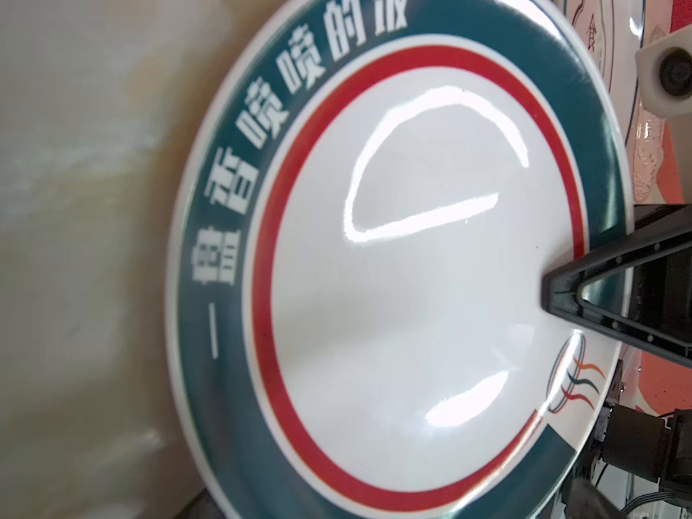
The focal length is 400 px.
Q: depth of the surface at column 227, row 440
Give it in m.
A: 0.096 m or so.
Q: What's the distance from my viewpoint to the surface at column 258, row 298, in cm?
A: Around 10.0 cm.
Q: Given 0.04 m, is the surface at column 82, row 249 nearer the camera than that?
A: No.
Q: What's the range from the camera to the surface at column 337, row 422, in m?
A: 0.116 m, roughly.
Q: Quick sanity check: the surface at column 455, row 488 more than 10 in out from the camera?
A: No.
